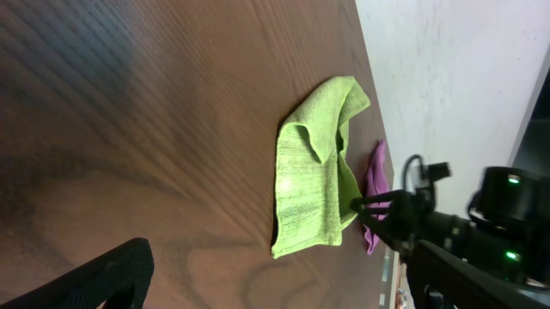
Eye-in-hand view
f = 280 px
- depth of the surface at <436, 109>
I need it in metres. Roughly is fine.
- It's 0.82 m away.
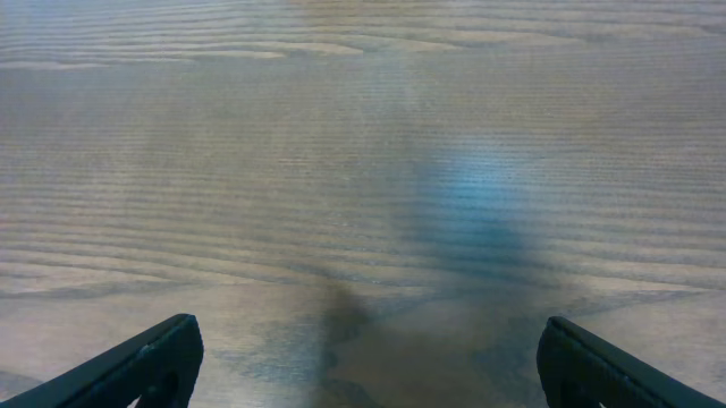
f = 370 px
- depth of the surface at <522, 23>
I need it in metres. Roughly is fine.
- It's 0.28 m away.
